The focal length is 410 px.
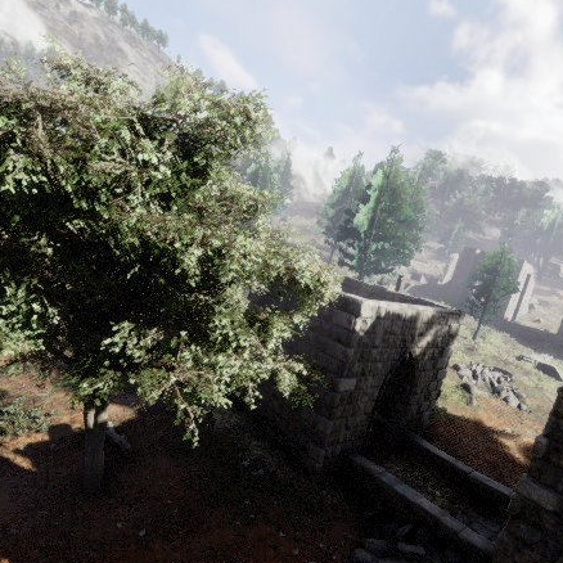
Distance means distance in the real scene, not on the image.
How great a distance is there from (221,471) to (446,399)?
12.5 m

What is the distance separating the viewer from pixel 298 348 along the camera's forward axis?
1178cm

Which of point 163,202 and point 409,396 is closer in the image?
point 163,202

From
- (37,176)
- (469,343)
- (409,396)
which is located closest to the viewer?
(37,176)

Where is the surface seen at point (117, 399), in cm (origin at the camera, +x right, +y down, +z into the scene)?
(-513, 380, 1306)

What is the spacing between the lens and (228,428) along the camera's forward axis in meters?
12.1

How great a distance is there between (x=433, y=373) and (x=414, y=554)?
6.55 meters

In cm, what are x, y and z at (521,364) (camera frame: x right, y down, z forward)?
(1691, 590, 2717)

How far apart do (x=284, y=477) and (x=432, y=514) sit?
12.8 feet

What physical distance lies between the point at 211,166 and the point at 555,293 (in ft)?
217

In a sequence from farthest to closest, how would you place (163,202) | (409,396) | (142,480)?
(409,396) → (142,480) → (163,202)

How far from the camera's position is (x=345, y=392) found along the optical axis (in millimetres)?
10744

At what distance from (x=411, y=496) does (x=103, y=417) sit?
763 centimetres

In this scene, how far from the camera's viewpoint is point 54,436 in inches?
426

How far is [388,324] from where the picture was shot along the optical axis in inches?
444

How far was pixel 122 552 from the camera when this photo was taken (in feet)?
24.2

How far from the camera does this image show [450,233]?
222 feet

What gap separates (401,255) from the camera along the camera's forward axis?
86.0ft

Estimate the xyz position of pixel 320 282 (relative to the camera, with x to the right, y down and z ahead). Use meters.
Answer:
(0.63, 0.05, 6.39)

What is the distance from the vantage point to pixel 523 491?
6848mm

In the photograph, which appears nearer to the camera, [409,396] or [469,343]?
[409,396]

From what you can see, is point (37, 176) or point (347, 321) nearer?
point (37, 176)

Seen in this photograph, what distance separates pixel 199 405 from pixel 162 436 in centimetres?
211
